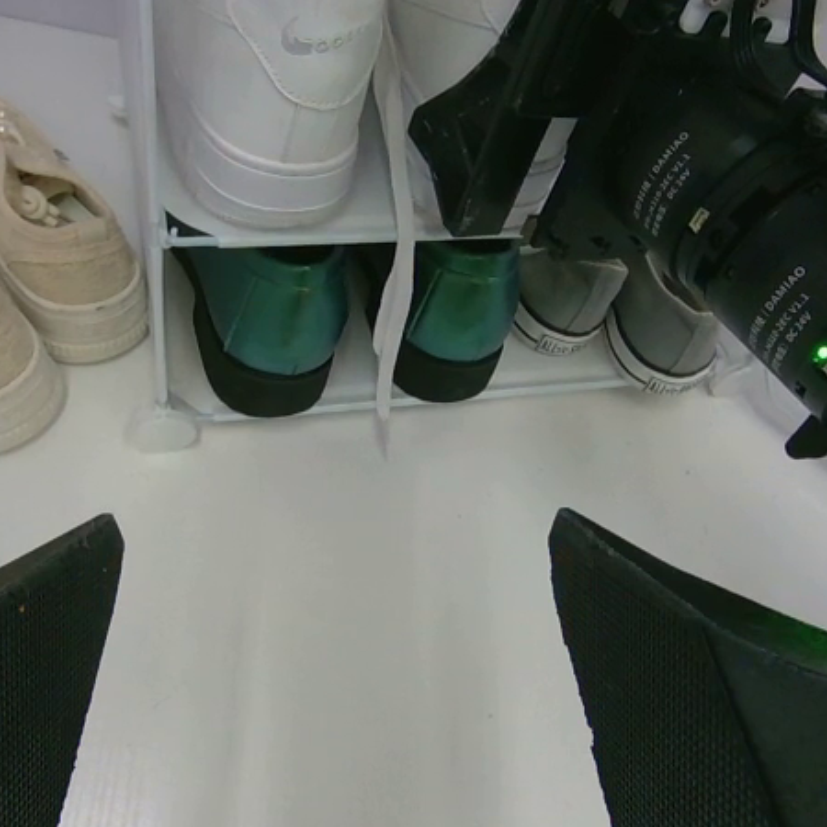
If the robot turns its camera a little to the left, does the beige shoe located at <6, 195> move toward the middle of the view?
yes
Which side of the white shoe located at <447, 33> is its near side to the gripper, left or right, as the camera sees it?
left
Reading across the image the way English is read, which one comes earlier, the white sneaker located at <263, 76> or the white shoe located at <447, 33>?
the white sneaker
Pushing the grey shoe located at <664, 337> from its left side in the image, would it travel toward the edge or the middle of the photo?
the edge
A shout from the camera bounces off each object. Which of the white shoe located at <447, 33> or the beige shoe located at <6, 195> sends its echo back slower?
the beige shoe
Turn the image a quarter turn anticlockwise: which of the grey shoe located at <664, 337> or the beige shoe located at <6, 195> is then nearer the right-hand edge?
the grey shoe
